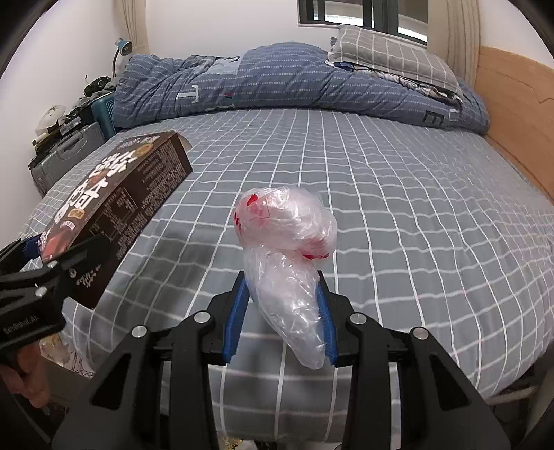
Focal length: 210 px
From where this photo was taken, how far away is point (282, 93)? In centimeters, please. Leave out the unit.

72.8

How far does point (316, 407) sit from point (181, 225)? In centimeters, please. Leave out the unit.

29.1

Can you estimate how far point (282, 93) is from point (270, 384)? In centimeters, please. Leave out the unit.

88.0

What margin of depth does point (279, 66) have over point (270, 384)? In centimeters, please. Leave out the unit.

53.1

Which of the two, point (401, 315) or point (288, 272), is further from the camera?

point (401, 315)

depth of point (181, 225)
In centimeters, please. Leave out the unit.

29.6

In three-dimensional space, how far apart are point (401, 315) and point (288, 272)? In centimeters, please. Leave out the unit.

15.9

